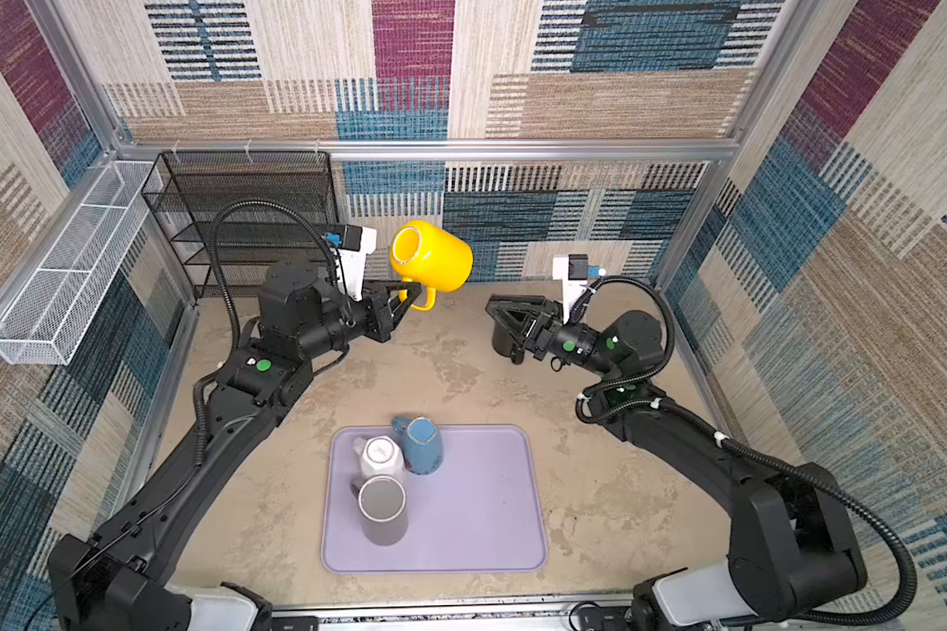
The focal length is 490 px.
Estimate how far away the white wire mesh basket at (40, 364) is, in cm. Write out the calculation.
Opposite edges: (12, 364), (69, 365)
Actual size ≈ 7.5 cm
Size in pixels = √((69 - 12)² + (365 - 364)²) = 57 px
Distance from the camera = focal length · actual size / size in pixels = 490 · 7.5 / 57 = 64.5 cm
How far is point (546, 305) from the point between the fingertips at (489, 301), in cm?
8.1
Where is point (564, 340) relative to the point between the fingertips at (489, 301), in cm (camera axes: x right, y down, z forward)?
9.7, 5.6, -3.9
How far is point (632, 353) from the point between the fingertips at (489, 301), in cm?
20.6
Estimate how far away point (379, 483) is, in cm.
79.8
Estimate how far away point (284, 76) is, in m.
0.87
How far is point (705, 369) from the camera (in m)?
1.11
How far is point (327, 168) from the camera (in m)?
0.96
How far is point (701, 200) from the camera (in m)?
1.06
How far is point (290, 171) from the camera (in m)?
1.02
